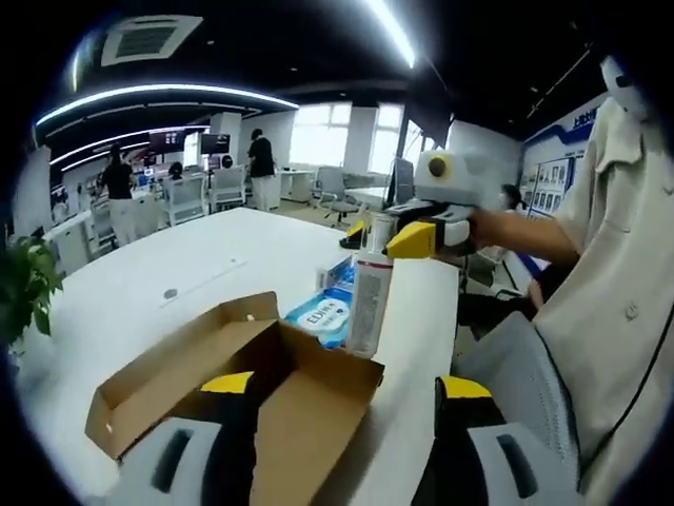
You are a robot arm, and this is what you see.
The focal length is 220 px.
Input: Who's farther from the camera here, the spot at (x=228, y=319) or the spot at (x=196, y=120)?
Output: The spot at (x=196, y=120).
Input: If I'm looking through this camera, how far away is the spot at (x=434, y=263) (meters)?
Output: Approximately 0.77 meters.
Input: Please tell me the depth of the spot at (x=220, y=135) as seen from the camera. Answer in meters.
Output: Approximately 2.55 meters.
Input: Can you estimate how far the spot at (x=276, y=153) is from the spot at (x=228, y=319) (meters)?
Output: Approximately 5.52 meters.
Input: distance camera the spot at (x=474, y=267)
Answer in meters.
Output: Approximately 1.46 meters.
Input: depth from camera for the spot at (x=381, y=179)
Answer in meters.
Output: Approximately 4.12 meters.
Input: Measure the spot at (x=220, y=135) to the spot at (x=196, y=120), straight line. Answer in meters.
Output: Approximately 3.20 meters.
